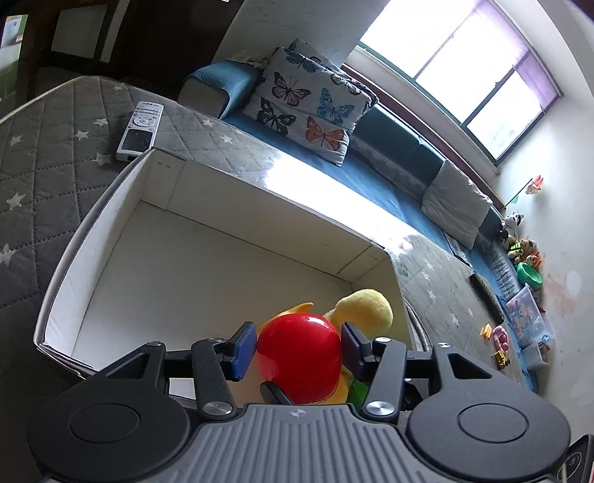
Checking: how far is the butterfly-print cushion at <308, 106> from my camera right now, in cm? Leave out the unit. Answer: 134.6
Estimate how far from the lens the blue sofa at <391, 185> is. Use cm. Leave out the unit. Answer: 173.1
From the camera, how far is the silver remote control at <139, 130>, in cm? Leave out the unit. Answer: 29.8
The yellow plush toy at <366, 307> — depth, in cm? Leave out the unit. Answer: 20.5
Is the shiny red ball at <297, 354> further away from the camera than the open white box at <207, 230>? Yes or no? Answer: No
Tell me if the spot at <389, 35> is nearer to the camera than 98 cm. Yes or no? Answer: No
